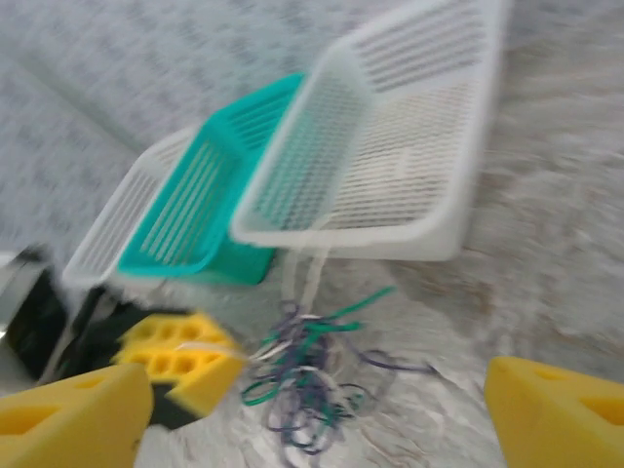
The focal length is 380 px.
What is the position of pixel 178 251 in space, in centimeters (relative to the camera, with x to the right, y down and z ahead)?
(-22.9, 2.8, 64.9)

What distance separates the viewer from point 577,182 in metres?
0.326

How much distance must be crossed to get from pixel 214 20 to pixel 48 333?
54.8 centimetres

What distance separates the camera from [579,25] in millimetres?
428

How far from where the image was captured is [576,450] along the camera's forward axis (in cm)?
6.3

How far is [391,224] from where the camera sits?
16.64 inches

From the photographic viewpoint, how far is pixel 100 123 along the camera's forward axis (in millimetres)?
848

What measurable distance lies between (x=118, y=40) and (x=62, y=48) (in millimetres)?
141

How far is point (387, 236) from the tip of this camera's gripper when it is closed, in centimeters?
20.0

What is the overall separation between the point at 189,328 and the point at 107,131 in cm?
81.1

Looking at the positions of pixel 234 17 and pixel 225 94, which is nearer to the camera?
pixel 234 17

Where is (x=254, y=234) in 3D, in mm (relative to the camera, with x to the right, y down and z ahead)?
(-60, 0, 393)

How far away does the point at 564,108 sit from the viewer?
377 millimetres

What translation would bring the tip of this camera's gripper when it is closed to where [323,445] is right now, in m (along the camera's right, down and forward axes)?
(0.008, 0.151, 0.241)

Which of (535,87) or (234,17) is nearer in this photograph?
(535,87)

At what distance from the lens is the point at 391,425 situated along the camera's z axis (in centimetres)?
30.8

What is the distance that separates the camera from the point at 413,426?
0.976ft

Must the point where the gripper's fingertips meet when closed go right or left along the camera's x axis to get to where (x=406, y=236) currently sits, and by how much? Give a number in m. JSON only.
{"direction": "right", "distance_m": 0.065}

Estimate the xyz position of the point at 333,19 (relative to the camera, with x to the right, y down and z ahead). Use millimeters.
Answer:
(29, -304, 536)

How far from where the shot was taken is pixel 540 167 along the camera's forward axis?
0.357 metres

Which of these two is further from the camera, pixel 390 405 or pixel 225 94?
pixel 225 94

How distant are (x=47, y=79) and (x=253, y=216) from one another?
2.144 feet

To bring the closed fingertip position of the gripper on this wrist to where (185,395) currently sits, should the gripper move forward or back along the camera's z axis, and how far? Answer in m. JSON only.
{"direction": "forward", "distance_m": 0.097}

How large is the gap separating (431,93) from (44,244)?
2.494ft

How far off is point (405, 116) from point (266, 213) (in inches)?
9.20

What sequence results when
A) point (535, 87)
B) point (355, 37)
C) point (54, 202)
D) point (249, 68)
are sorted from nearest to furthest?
point (535, 87), point (355, 37), point (249, 68), point (54, 202)

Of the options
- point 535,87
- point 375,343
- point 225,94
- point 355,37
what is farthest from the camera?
point 225,94
